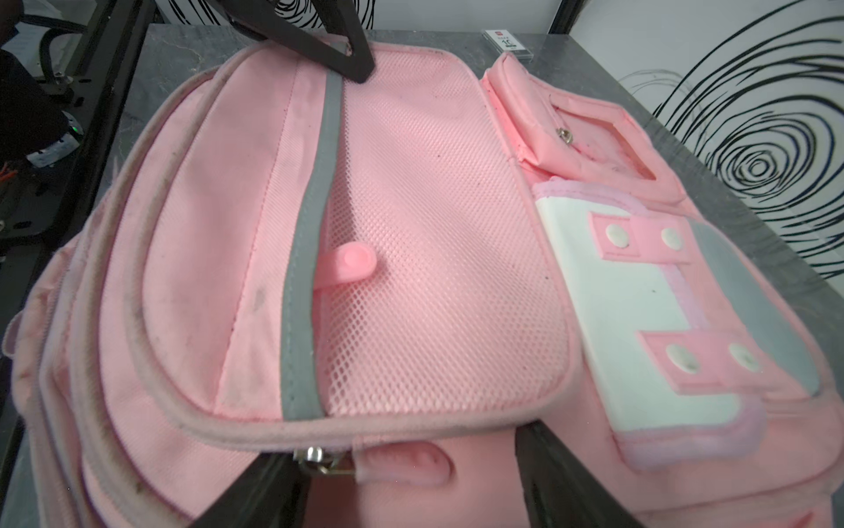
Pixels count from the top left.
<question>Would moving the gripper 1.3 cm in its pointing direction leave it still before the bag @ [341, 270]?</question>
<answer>Yes</answer>
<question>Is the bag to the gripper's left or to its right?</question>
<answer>Left</answer>
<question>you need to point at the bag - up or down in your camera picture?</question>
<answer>Up</answer>
